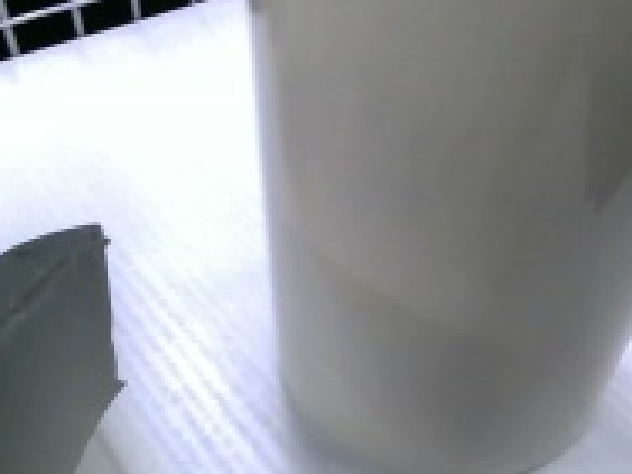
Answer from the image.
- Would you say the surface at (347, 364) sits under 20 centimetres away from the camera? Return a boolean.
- true
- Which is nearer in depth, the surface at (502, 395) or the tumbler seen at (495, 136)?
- the tumbler seen at (495, 136)
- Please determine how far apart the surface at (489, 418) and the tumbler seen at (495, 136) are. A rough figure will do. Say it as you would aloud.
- six centimetres
